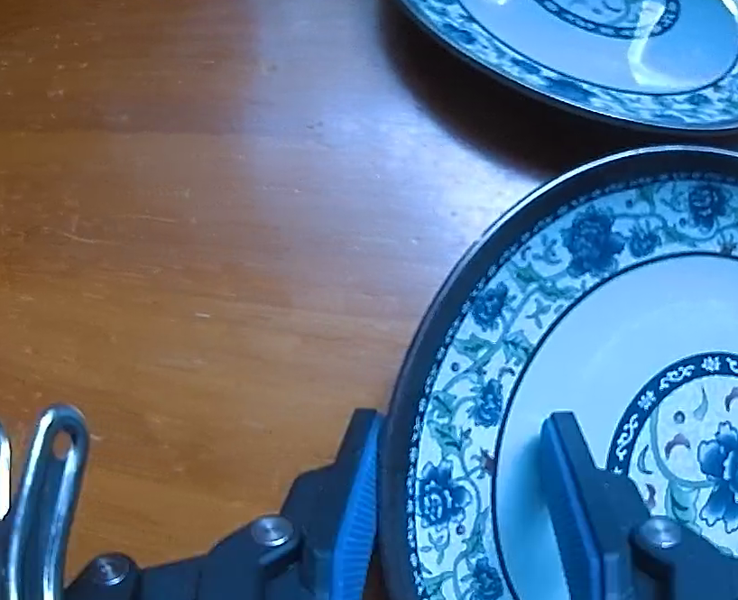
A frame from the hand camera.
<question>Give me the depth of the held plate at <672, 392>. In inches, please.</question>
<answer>Approx. 5.1 inches.</answer>
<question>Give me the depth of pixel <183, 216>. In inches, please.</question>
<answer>Approx. 6.7 inches.</answer>
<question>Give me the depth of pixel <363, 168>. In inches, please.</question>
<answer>Approx. 6.7 inches.</answer>
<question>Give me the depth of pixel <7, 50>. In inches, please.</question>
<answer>Approx. 8.1 inches.</answer>
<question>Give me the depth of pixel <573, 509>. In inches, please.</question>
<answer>Approx. 3.4 inches.</answer>
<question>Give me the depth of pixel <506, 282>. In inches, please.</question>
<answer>Approx. 5.1 inches.</answer>
